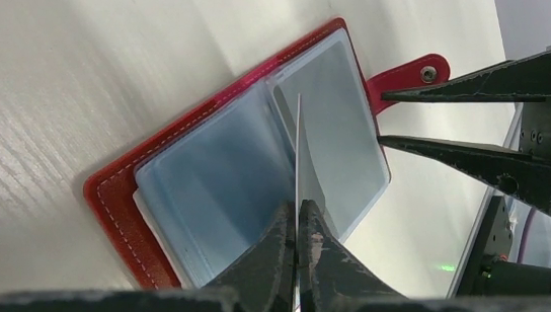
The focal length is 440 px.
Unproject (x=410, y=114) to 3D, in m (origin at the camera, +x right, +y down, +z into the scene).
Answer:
(0.092, -0.028, 0.293)

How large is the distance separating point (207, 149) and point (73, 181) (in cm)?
4.4

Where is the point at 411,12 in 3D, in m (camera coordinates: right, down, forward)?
(0.093, -0.098, 0.294)

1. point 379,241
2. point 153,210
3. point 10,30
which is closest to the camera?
point 10,30

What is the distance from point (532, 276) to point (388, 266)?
165mm

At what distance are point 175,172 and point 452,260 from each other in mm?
286

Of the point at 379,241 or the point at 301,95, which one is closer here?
the point at 301,95

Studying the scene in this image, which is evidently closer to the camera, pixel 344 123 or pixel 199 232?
pixel 199 232

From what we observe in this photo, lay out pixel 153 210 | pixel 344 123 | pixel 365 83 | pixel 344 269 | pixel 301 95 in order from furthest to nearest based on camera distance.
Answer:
1. pixel 365 83
2. pixel 344 123
3. pixel 301 95
4. pixel 153 210
5. pixel 344 269

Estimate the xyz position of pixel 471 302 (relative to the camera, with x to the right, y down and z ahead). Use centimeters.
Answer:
(1.5, 1.1, 3.2)

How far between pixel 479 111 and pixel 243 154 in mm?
314

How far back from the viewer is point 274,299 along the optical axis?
71 millimetres

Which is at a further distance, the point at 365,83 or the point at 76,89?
the point at 365,83

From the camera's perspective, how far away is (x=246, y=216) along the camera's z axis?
6.72 inches

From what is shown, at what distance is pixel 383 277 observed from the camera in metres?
0.269

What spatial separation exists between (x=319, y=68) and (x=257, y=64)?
30mm

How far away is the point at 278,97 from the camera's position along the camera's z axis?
7.13 inches

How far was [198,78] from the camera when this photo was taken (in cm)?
16.4

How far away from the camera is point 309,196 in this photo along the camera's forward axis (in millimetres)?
189

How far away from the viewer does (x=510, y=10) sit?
1.651ft

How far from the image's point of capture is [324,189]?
20.4 centimetres

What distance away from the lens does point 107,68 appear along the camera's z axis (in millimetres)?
139

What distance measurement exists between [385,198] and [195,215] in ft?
0.493
